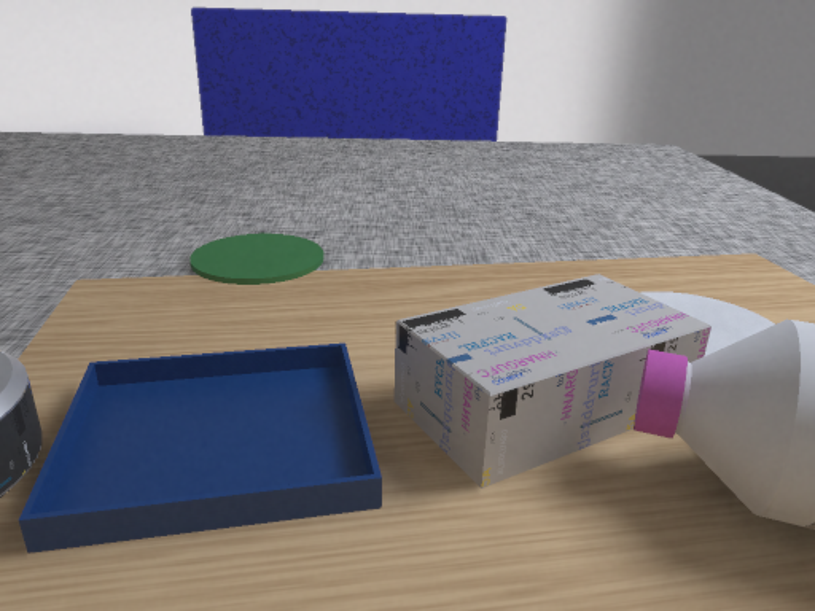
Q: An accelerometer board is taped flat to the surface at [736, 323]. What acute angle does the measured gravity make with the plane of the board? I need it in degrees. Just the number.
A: 90
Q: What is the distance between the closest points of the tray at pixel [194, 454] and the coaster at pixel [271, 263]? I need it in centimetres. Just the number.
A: 11.0
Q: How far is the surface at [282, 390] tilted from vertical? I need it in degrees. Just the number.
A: 90
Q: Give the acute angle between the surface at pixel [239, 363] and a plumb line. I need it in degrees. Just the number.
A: 0
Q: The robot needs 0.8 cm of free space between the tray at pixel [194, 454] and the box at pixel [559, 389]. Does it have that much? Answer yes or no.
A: yes
